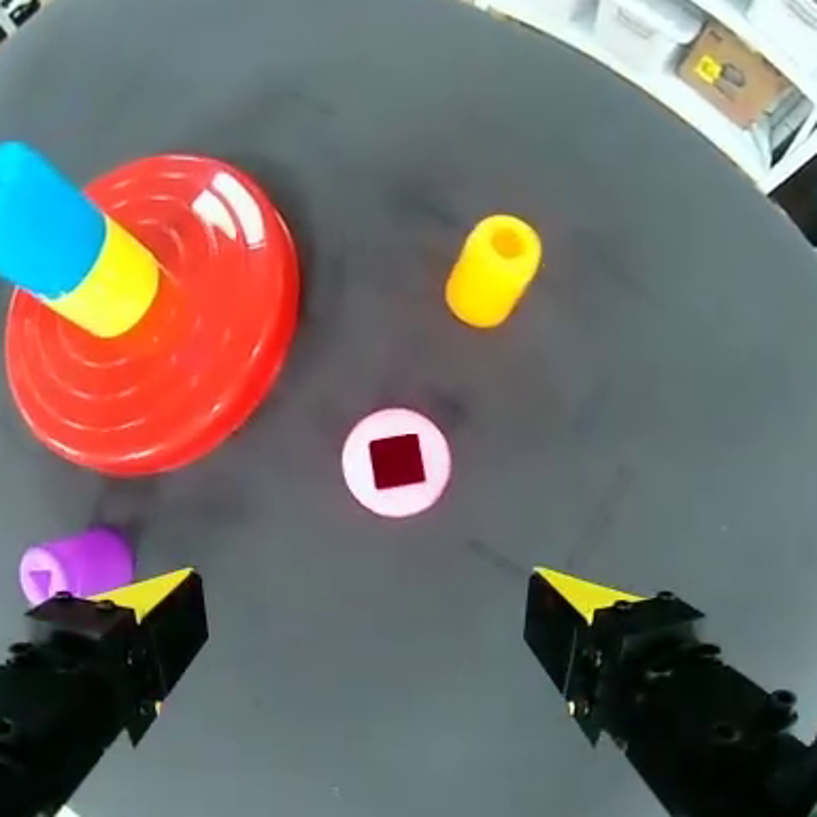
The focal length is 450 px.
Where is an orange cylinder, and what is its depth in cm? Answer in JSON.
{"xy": [490, 271], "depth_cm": 16.0}
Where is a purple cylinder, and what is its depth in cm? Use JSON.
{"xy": [79, 562], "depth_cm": 15.5}
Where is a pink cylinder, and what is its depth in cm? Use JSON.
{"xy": [396, 460], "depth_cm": 15.0}
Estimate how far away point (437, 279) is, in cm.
20.9
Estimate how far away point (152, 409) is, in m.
0.178
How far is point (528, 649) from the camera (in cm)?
18.7
